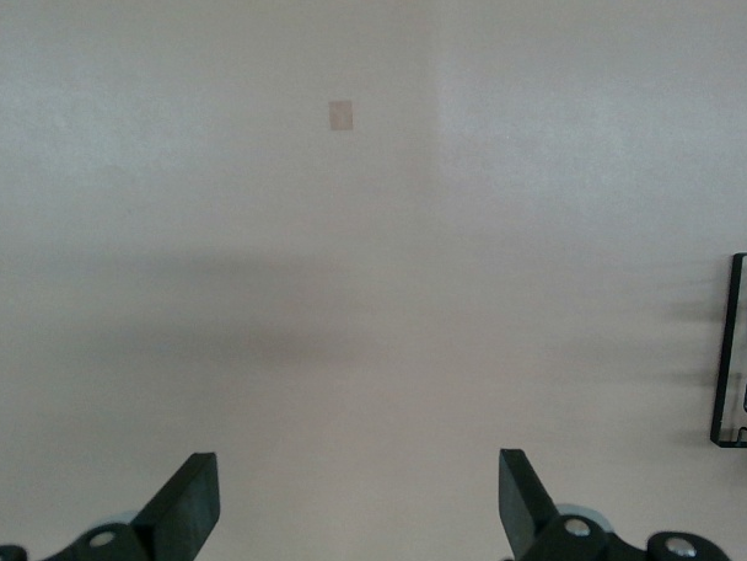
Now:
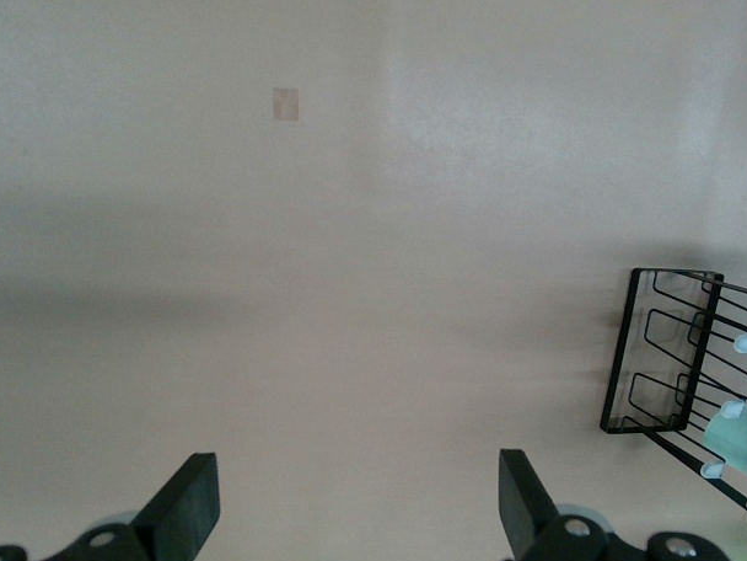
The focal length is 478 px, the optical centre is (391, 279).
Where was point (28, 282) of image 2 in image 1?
[134, 292]
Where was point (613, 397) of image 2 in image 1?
[723, 405]
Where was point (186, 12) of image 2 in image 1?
[250, 45]
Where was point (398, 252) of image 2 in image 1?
[459, 249]
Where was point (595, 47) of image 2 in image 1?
[660, 16]
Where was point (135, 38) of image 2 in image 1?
[210, 74]
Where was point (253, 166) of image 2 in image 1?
[314, 176]
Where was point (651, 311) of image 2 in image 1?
out of view
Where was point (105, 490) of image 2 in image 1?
hidden
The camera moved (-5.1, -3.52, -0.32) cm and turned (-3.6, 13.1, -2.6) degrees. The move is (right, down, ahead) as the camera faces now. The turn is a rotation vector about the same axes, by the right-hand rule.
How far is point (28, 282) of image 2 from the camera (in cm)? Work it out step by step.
Match in image 1: (134, 292)
Lens distortion: small
With the camera's turn undone = (134, 292) rotated by (3.6, -13.1, 2.6) degrees = (-30, 245)
Parallax in x = -30 − 28 = -58 px
Pixels from centre = -30 − 391 = -421 px
Depth = (focal length × move right − pixels from centre × move ahead) / parallax = (478 × (-5.1) − (-421) × (-0.32)) / (-58) = (-2437.8 − 134.72) / (-58) = -2572.52 / (-58) = 44.4 cm
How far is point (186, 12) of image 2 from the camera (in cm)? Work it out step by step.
Match in image 1: (250, 45)
Lens distortion: small
With the camera's turn undone = (250, 45) rotated by (3.6, -13.1, 2.6) degrees = (126, -30)
Parallax in x = 126 − 186 = -60 px
Pixels from centre = 126 − 391 = -265 px
Depth = (focal length × move right − pixels from centre × move ahead) / parallax = (478 × (-5.1) − (-265) × (-0.32)) / (-60) = (-2437.8 − 84.8) / (-60) = -2522.6 / (-60) = 42.0 cm
